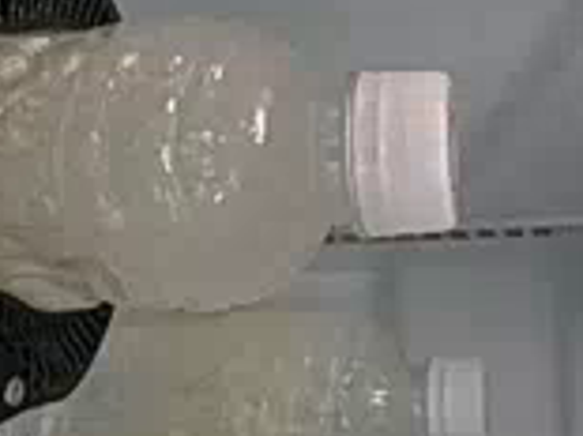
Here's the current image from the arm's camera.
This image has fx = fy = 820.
The camera sees the surface at x=520, y=189 at a depth of 37.7 cm.
The surface at x=24, y=43 has a depth from the camera of 15.2 cm.
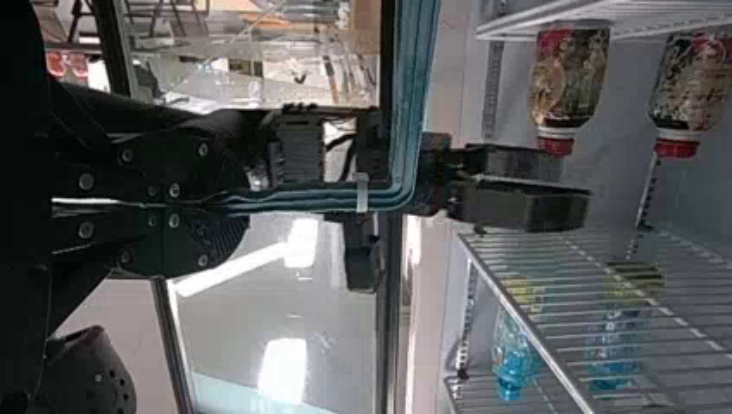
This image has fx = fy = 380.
The camera sees the surface at x=568, y=169 at a depth of 61.8 cm.
The surface at x=342, y=99 has a depth from the camera of 104.3 cm.
